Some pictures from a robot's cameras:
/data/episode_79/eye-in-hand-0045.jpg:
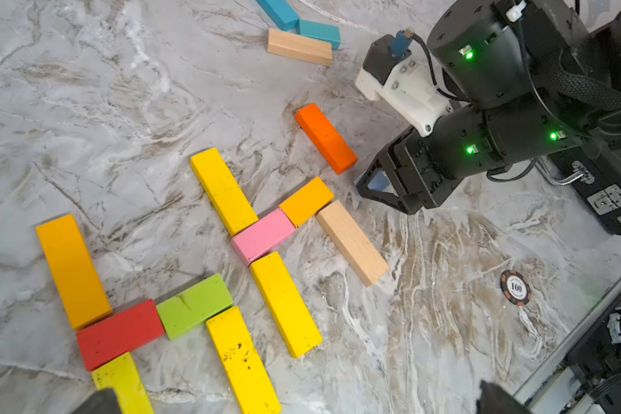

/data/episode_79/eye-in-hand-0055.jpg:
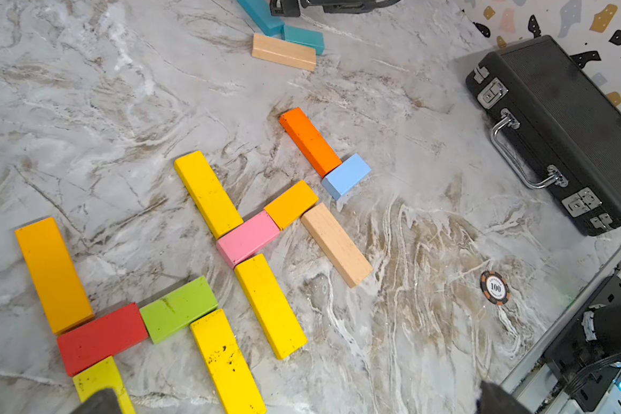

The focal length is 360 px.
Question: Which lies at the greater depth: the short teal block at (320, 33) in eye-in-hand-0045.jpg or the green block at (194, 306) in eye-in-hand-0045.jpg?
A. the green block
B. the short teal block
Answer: B

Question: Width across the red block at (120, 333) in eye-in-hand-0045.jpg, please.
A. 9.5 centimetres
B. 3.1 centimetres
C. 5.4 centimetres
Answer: B

